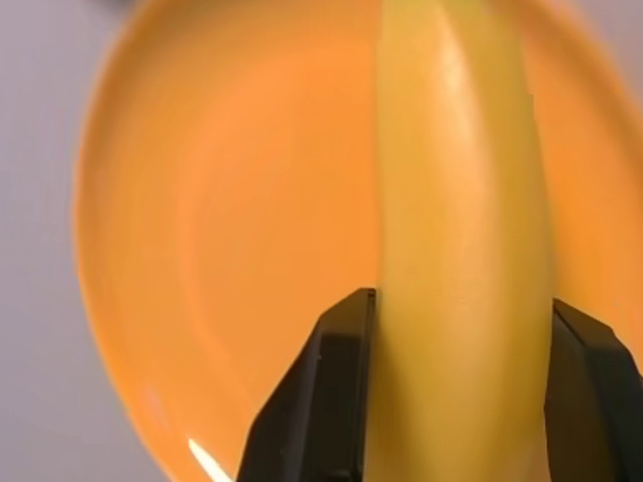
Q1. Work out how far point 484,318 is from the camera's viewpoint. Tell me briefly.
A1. From where the picture was taken, point 484,318 is about 108 millimeters away.

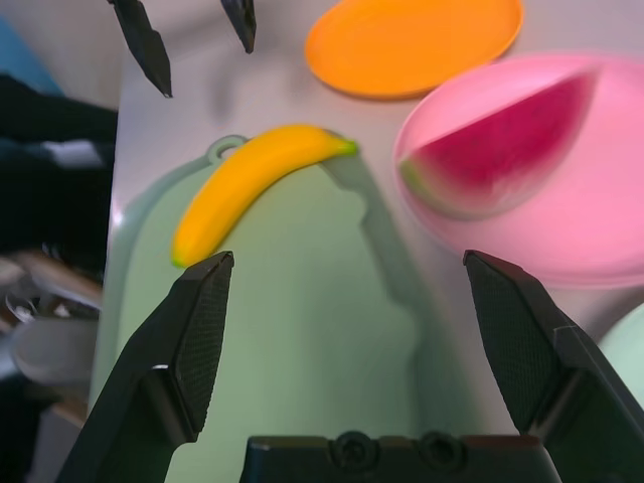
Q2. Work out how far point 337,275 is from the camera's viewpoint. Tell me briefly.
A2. From where the picture was taken, point 337,275 is about 248 millimeters away.

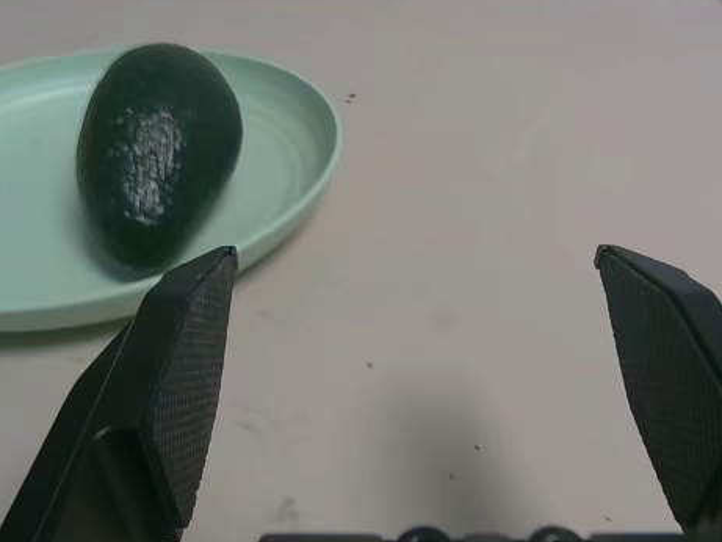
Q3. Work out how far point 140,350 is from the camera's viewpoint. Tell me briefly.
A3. From where the picture was taken, point 140,350 is about 90 millimeters away.

